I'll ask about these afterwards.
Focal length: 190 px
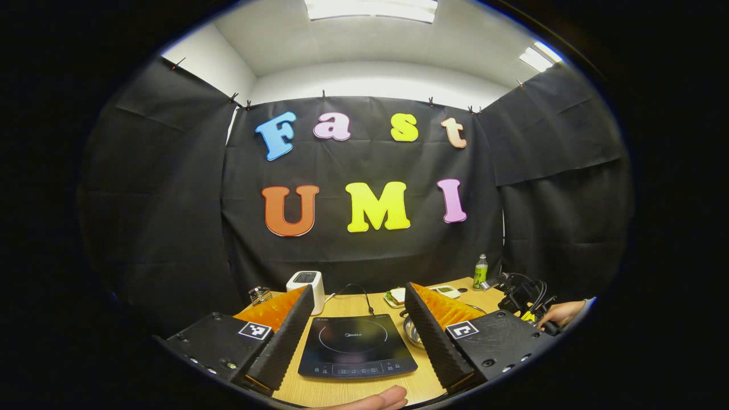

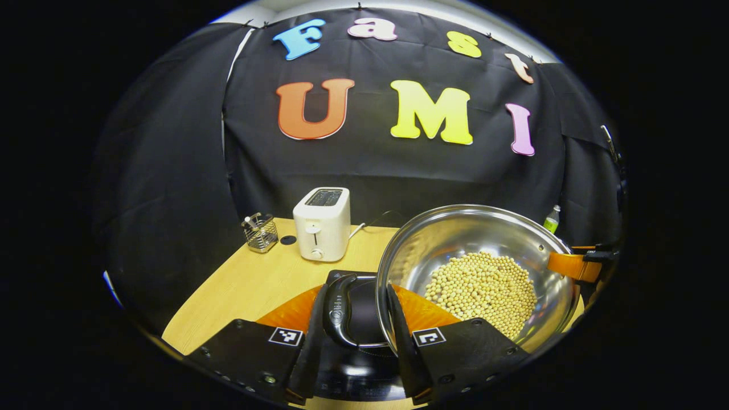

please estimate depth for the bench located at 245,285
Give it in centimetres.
30.9 cm
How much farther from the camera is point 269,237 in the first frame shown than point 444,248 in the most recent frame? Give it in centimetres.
60.7 cm
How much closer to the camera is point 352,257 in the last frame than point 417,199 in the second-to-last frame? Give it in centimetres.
52.8 cm
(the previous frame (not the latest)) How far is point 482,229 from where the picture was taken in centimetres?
96.6 cm
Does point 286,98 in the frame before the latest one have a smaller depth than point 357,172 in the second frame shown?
no
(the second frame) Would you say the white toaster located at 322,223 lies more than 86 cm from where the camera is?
no
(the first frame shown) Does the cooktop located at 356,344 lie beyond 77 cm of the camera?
no
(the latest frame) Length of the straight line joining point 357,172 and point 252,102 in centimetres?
56.6 cm
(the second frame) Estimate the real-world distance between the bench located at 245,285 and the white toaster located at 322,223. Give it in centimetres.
24.7 cm
